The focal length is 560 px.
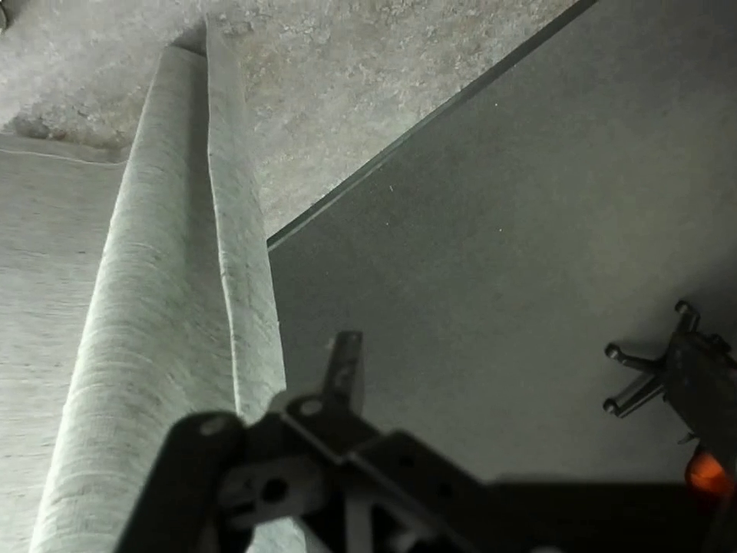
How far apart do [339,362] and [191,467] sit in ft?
0.15

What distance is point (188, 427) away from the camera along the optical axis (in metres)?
0.11

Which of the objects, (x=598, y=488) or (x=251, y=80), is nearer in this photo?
(x=598, y=488)

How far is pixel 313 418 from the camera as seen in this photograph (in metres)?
0.11

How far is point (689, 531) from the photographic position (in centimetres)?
8.2

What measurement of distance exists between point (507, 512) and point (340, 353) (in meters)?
0.07

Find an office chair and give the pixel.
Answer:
[647,369]

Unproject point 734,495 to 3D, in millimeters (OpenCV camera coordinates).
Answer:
(53, 32, 78)

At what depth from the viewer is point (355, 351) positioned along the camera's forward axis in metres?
0.14

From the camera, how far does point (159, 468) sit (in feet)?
0.33

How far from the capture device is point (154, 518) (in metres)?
0.09

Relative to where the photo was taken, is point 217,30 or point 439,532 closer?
point 439,532

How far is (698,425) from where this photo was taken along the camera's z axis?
0.14 meters

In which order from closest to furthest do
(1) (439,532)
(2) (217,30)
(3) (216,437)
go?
(1) (439,532) → (3) (216,437) → (2) (217,30)

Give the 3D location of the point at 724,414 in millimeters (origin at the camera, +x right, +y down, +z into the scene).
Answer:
(82, 32, 126)

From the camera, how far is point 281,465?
0.374 feet

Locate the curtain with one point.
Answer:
[140, 306]

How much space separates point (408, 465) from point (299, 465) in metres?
0.03
